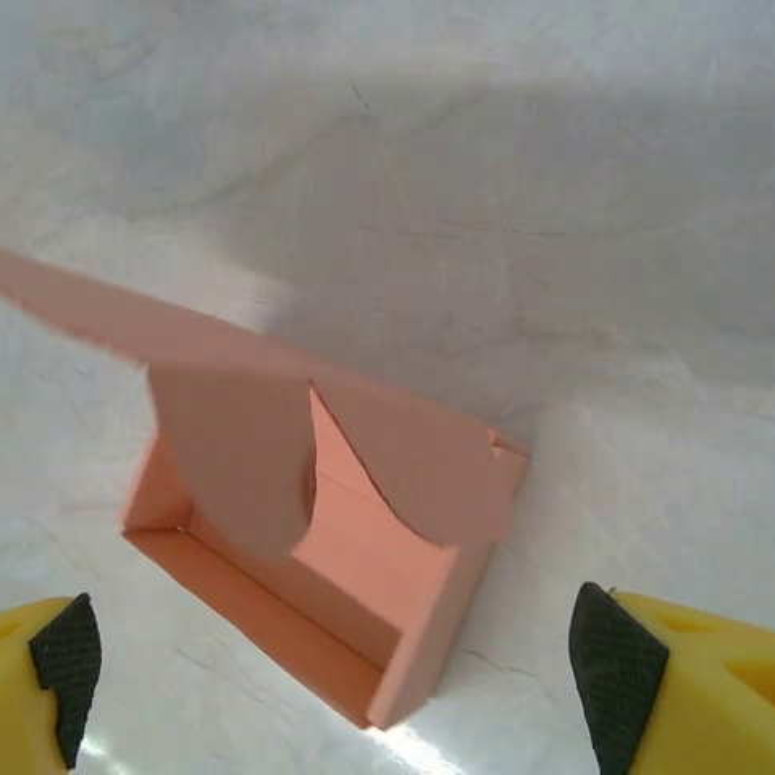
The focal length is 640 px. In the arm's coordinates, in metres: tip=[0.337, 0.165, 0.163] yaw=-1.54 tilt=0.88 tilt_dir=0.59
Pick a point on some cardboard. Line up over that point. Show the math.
Cardboard: pixel (330, 507)
Going straight down, the gripper lands at: (576, 583)
Offset right in the picture ≈ -0.100 m
Offset up in the picture ≈ 0.031 m
Picture right, in the arm's axes = (cos(yaw), sin(yaw)) = (cos(-1.54), sin(-1.54)) = (0.031, -1.000)
Picture up, in the arm's axes = (-sin(yaw), cos(yaw)) = (1.000, 0.031)
Move = offset right * picture right + offset up * picture up = -0.100 * (0.031, -1.000) + 0.031 * (1.000, 0.031) = (0.028, 0.101) m
New position = tip + move = (0.337, 0.165) + (0.028, 0.101) = (0.365, 0.266) m
Distance to move = sqrt(0.028^2 + 0.101^2) = 0.105 m
Already lined up (within 0.02 m)? 0.105 >= 0.02, so no
